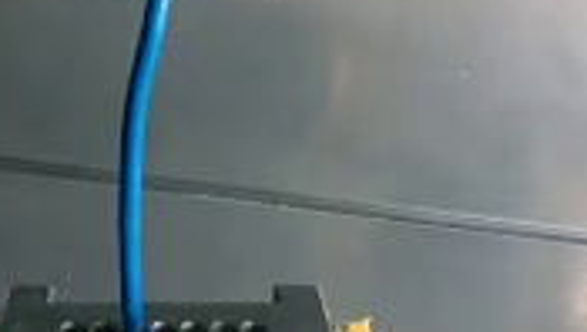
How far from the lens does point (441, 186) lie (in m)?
0.266

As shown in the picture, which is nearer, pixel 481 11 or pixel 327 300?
pixel 481 11

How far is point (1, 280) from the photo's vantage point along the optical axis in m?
0.274

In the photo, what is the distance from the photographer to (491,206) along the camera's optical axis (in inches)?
10.52

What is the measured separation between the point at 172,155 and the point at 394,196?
58mm

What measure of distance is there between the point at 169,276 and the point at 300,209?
40 mm

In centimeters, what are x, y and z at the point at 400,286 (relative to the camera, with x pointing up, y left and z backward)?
(-3.2, -2.8, -27.3)

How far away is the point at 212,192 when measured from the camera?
0.267 m

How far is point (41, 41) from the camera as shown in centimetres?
25.7

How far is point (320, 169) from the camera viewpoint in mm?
265

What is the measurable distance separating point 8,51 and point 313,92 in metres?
0.080

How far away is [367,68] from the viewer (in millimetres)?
258

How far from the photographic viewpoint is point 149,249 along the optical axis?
27.1 cm

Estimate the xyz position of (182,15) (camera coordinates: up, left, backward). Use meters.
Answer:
(0.038, 0.028, -0.255)

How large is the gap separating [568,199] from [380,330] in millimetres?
58

